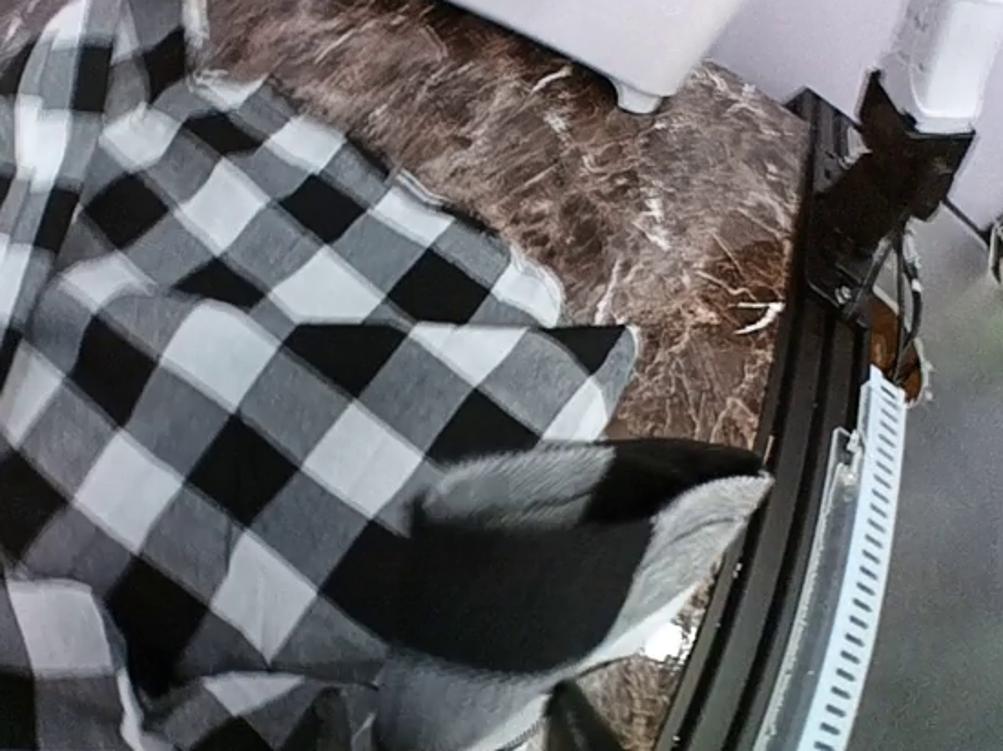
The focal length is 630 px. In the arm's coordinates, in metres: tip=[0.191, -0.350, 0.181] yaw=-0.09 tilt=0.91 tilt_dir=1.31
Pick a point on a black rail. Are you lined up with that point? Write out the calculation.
Black rail: at (806, 469)
Going straight down, the gripper lands at: (364, 689)
Offset right in the picture ≈ 0.257 m
Offset up in the picture ≈ 0.103 m
Picture right, in the arm's axes = (cos(yaw), sin(yaw)) = (cos(-0.09), sin(-0.09)) = (0.996, -0.090)
Picture up, in the arm's axes = (-sin(yaw), cos(yaw)) = (0.090, 0.996)
Move = offset right · picture right + offset up · picture up = 0.257 · (0.996, -0.090) + 0.103 · (0.090, 0.996) = (0.265, 0.079) m
Goal = tip + move = (0.191, -0.350) + (0.265, 0.079) = (0.456, -0.271) m
Distance to move = √(0.265² + 0.079²) = 0.277 m
Lined up (within 0.02 m)? 0.277 ≥ 0.02, so no
